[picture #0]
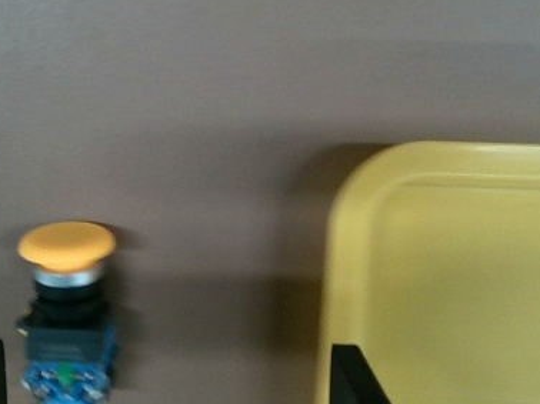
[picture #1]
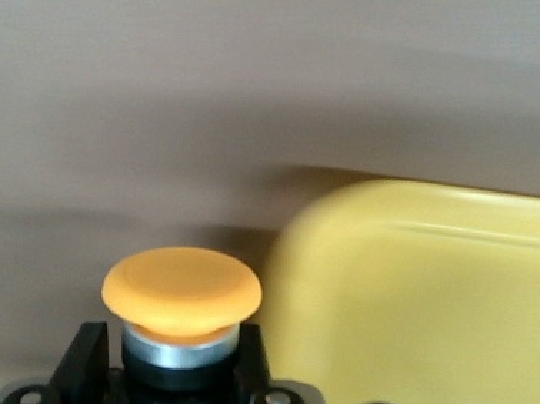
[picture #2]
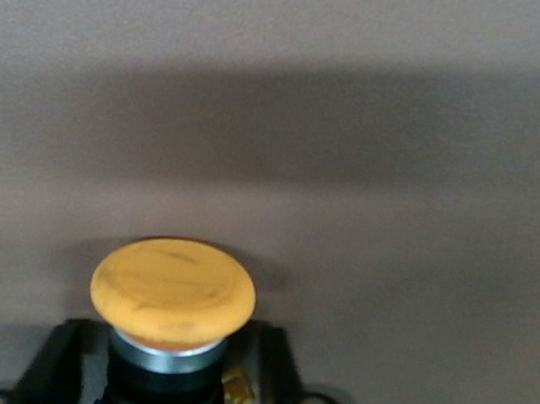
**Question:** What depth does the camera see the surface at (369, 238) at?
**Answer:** 5.9 inches.

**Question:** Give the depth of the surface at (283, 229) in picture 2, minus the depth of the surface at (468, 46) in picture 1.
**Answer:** -1.5 inches.

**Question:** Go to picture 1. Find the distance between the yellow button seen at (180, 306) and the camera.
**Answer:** 4.9 inches.

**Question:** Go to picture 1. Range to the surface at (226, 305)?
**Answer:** 5.1 inches.

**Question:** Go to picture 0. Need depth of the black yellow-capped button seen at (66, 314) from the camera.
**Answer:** 9.0 inches.

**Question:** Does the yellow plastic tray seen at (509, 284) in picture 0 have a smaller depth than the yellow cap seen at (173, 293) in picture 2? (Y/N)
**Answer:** N.

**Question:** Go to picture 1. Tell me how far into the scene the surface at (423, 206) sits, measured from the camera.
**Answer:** 6.8 inches.

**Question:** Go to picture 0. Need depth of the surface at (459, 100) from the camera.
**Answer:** 9.7 inches.

